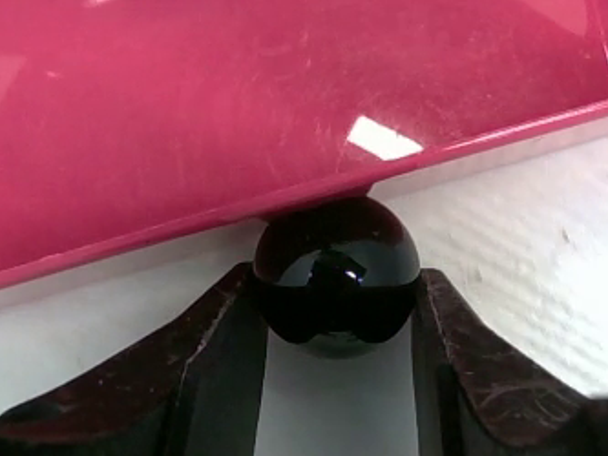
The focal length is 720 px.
Q: teleop here, will the glossy knob fit between the pads at 0.5 in open?
A: No
Q: Let me know the depth of the glossy knob. [inches] Leave out the unit.
A: 4.7
